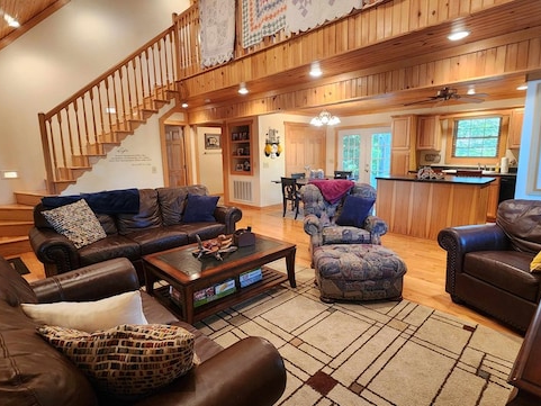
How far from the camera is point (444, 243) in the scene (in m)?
2.61

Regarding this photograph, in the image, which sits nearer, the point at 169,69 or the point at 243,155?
the point at 169,69

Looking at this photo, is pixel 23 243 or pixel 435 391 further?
pixel 23 243

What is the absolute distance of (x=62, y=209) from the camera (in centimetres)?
314

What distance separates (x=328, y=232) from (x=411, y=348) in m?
1.39

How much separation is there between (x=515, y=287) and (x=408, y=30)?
7.24 feet

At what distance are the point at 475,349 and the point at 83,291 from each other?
2533mm

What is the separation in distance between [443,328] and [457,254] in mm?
629

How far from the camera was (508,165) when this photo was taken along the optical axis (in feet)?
19.0

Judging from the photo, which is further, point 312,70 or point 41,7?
point 41,7

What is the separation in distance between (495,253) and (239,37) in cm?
380

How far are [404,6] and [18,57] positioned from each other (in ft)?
18.3

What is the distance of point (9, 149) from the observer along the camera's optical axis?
4932 millimetres

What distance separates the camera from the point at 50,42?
16.8 feet

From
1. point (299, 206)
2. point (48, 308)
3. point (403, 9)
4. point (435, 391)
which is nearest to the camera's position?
point (48, 308)

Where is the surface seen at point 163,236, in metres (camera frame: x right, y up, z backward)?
(-1.15, -0.36, -3.36)

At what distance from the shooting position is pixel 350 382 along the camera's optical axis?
1773 mm

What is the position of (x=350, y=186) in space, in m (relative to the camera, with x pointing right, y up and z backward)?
(0.95, 0.20, -3.63)

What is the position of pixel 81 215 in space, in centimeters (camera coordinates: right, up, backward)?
(-194, -13, -322)

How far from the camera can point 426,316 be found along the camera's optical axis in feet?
8.02

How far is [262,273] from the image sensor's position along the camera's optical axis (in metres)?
2.99

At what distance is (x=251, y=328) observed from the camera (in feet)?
7.71

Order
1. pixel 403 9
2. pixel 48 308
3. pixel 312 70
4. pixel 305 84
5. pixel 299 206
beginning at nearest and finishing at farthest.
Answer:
pixel 48 308, pixel 403 9, pixel 312 70, pixel 305 84, pixel 299 206
